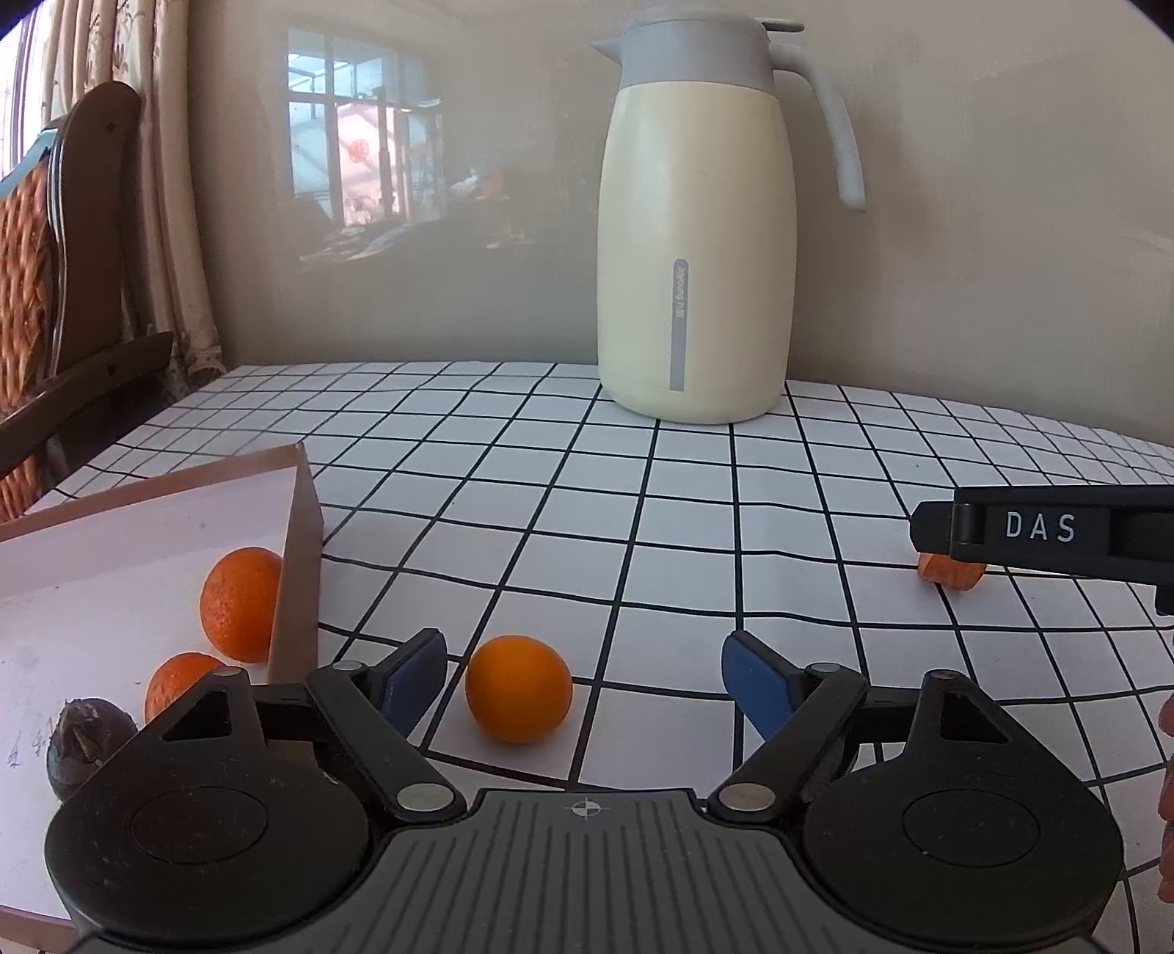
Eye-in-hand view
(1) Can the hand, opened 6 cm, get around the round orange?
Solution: yes
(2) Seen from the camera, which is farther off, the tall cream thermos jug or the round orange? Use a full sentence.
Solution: Of the tall cream thermos jug and the round orange, the one farther from the camera is the tall cream thermos jug.
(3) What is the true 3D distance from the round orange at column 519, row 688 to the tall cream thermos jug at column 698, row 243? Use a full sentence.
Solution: The round orange and the tall cream thermos jug sit about 25.2 cm from each other.
